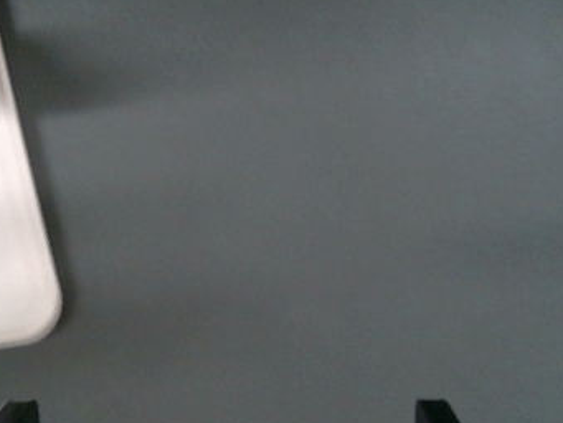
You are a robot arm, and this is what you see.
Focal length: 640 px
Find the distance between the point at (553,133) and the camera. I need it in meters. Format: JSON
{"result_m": 0.435}

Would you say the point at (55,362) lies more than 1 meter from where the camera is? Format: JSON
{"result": false}

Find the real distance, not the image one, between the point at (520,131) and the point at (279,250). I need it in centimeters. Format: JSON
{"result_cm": 18.2}

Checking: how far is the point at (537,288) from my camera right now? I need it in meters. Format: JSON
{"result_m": 0.462}

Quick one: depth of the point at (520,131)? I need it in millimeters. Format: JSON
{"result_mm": 433}

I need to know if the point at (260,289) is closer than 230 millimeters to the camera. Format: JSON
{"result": false}

